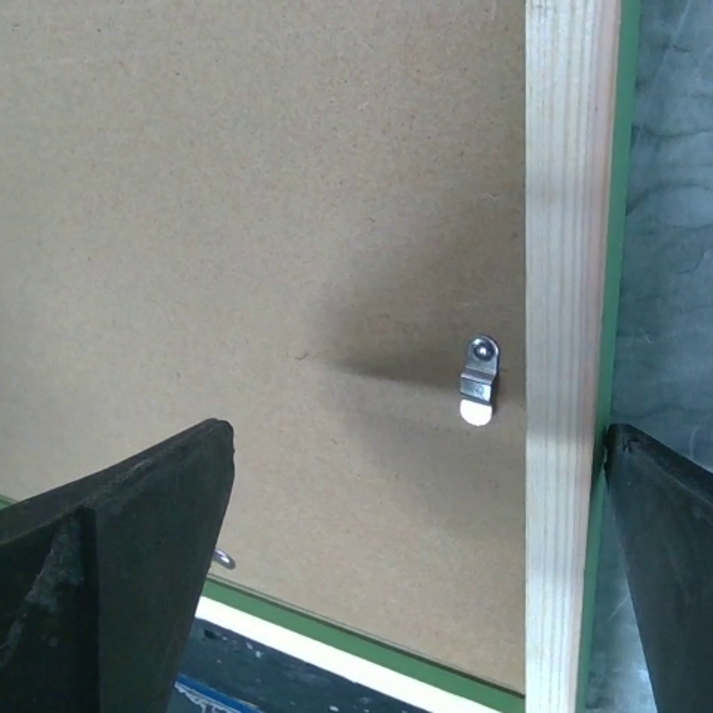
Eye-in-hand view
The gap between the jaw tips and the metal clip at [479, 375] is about 2.0 centimetres.
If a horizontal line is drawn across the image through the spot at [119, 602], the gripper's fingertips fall above it.
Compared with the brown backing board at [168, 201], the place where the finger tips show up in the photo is lower.
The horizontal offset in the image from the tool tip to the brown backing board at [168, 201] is 6.6 centimetres to the left.
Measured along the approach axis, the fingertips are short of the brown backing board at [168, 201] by 5.6 centimetres.
